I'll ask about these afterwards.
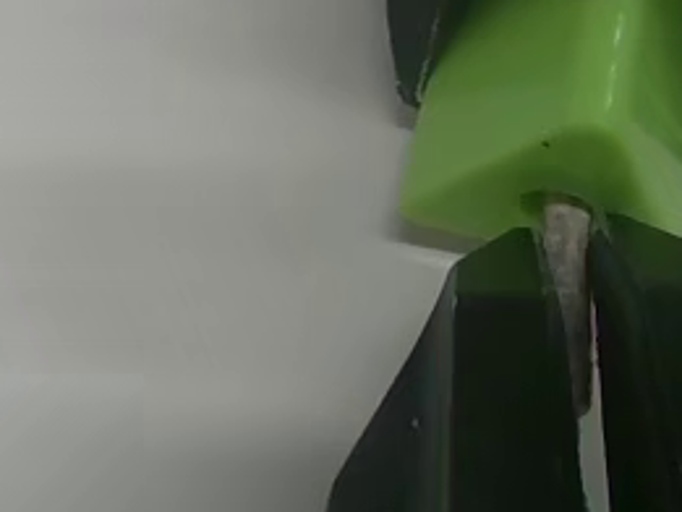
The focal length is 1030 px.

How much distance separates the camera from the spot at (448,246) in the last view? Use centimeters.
11.9cm
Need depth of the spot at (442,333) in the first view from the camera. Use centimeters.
7.8cm
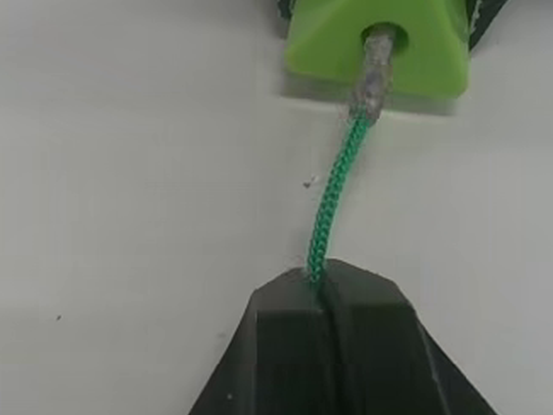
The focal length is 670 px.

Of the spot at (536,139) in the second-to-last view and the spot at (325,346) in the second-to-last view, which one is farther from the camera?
the spot at (325,346) in the second-to-last view
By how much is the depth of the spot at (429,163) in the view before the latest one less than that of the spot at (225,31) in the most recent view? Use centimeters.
2.6cm
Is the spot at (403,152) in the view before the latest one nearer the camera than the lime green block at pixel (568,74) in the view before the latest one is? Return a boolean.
false
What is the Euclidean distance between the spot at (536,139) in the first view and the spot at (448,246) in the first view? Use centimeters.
2.6cm
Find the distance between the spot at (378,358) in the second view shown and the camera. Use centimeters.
6.9cm
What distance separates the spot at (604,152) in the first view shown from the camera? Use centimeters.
9.4cm
